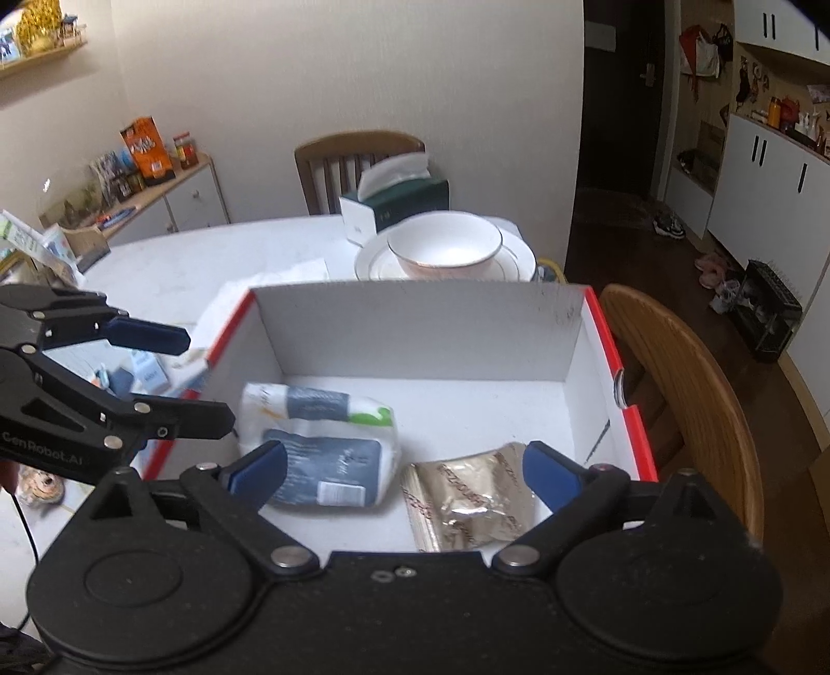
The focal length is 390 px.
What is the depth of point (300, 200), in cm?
129.2
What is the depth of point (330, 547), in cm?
24.9
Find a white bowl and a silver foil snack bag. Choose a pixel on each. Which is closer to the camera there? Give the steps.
White bowl: at (436, 244), depth ≈ 41.2 cm
Silver foil snack bag: at (476, 500), depth ≈ 22.9 cm
Depths: 22.9 < 41.2
Closer to the camera: silver foil snack bag
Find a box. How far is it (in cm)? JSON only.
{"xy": [393, 204], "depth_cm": 50.5}
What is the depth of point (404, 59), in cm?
91.8
